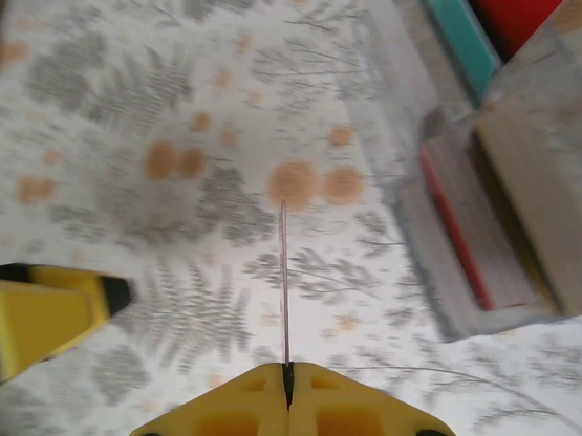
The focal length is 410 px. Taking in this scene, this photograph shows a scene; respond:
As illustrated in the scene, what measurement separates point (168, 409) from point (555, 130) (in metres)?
0.351

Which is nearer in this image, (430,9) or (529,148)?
(529,148)

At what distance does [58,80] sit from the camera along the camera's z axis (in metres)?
0.490

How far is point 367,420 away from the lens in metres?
0.070

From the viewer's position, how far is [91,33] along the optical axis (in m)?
0.474

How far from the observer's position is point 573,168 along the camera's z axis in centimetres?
23.9

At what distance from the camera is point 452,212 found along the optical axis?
190 mm

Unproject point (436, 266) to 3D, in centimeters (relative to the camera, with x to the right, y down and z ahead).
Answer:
(7.4, 2.5, 21.0)

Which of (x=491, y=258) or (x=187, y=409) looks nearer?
(x=187, y=409)

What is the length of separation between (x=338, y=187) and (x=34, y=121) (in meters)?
0.416

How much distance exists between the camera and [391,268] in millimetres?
276

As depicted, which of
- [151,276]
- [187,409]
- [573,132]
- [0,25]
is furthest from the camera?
[0,25]

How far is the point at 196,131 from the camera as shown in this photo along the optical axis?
374 millimetres

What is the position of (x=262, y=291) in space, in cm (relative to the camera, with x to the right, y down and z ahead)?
(-2.2, 5.8, 31.7)

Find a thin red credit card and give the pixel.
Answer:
[284,281]

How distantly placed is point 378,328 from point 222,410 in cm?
22.0

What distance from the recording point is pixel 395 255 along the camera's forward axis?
0.906 ft

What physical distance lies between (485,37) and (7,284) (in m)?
0.226
